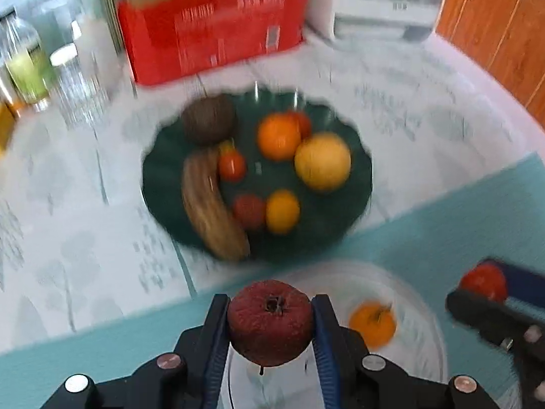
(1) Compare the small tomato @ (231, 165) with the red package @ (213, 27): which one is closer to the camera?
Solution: The small tomato.
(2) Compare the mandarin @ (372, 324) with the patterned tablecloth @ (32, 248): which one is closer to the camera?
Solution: The mandarin.
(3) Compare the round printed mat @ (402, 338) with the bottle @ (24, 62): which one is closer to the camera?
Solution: The round printed mat.
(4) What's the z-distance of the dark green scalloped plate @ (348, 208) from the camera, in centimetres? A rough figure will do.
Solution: ~29 cm.
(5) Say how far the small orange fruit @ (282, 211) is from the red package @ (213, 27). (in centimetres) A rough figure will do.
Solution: ~29 cm.
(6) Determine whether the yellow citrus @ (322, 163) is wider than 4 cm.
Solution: Yes.
